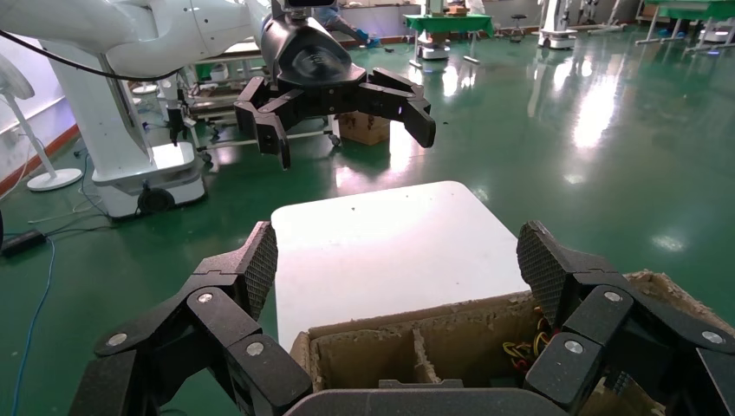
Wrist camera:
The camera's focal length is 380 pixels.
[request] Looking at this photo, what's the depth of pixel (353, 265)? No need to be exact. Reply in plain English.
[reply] Pixel (353, 265) has a depth from the camera of 0.87 m.
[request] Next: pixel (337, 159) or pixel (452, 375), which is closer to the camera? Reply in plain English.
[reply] Depth-wise, of pixel (337, 159) and pixel (452, 375), the nearer is pixel (452, 375).
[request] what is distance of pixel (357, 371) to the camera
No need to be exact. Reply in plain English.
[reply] The range from the camera to pixel (357, 371) is 0.40 m.
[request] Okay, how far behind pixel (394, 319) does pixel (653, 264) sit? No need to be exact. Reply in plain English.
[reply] From the camera, pixel (653, 264) is more distant than pixel (394, 319) by 1.39 m.
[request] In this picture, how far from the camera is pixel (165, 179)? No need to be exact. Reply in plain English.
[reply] The camera's distance to pixel (165, 179) comes out to 2.25 m.
